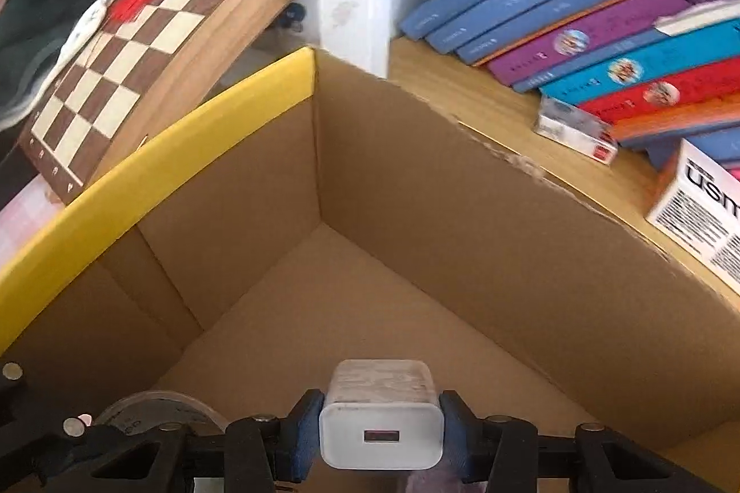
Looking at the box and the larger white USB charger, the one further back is the box.
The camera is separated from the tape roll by 6.3 in.
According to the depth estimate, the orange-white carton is 7.2 in from the camera.
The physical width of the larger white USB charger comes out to 1.4 in.
